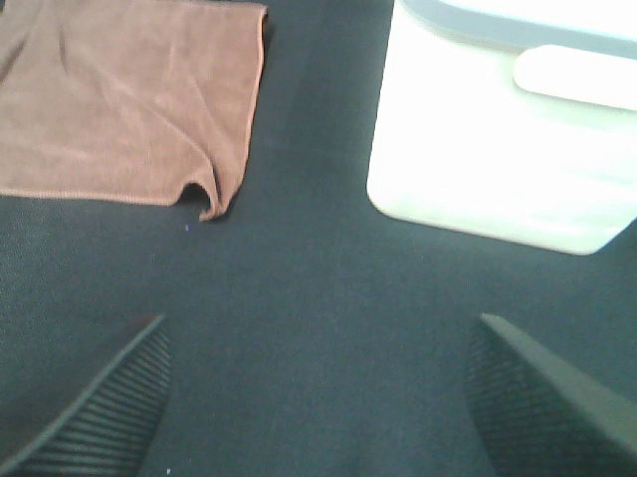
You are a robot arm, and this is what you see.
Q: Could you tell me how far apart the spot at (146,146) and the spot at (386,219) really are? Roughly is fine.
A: ~24 centimetres
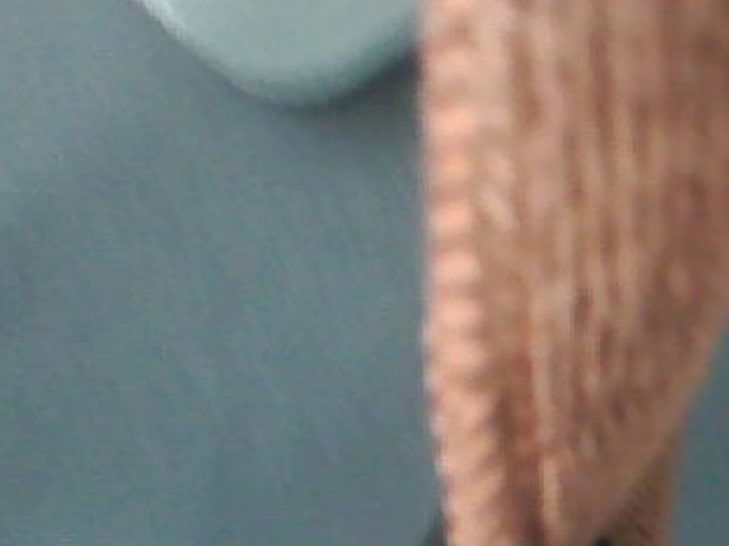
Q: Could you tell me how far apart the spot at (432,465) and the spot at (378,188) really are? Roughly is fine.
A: ~11 centimetres
